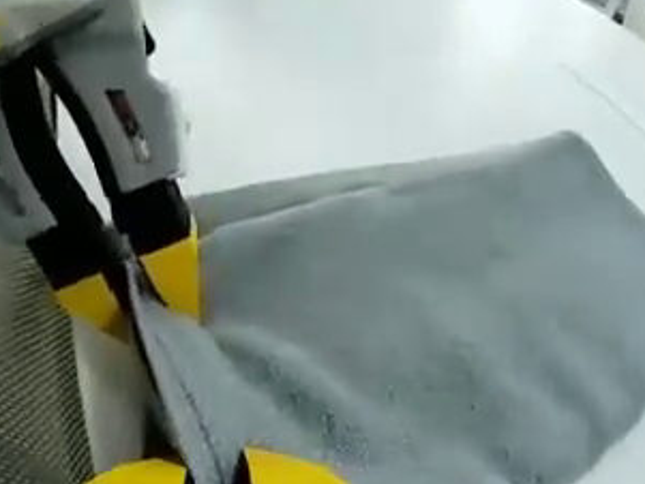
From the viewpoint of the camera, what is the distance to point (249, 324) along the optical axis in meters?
0.18

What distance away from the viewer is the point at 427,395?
16.8 cm

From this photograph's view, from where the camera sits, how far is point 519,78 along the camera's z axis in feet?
1.43

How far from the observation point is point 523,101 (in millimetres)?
395

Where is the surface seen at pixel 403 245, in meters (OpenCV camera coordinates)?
(0.040, 0.001, 0.218)

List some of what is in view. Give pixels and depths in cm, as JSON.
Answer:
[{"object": "white worktop", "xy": [440, 31], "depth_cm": 49.3}]

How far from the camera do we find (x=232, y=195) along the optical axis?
0.24m

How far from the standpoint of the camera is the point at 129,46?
0.384 ft

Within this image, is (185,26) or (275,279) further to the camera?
(185,26)

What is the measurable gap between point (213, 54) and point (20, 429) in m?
0.34

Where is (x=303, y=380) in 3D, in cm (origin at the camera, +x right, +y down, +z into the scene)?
(-0.6, 5.0, 16.1)

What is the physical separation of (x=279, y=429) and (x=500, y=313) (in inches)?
4.51

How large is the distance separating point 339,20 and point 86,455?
0.48 metres

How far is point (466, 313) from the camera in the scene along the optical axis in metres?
0.20

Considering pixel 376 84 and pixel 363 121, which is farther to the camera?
pixel 376 84

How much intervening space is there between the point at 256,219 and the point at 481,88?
0.956ft

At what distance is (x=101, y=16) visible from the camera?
109 millimetres

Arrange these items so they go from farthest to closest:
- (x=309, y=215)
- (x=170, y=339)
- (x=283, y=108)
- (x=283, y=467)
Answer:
(x=283, y=108)
(x=309, y=215)
(x=170, y=339)
(x=283, y=467)
